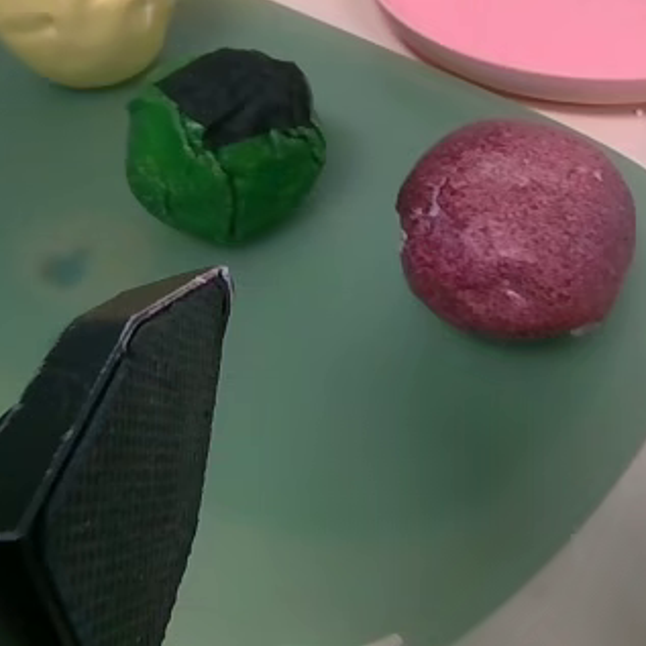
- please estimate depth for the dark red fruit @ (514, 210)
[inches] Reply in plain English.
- The dark red fruit @ (514, 210) sits 7.6 inches from the camera.
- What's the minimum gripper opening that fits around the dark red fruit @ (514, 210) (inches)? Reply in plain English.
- The dark red fruit @ (514, 210) measures 2.3 inches across.
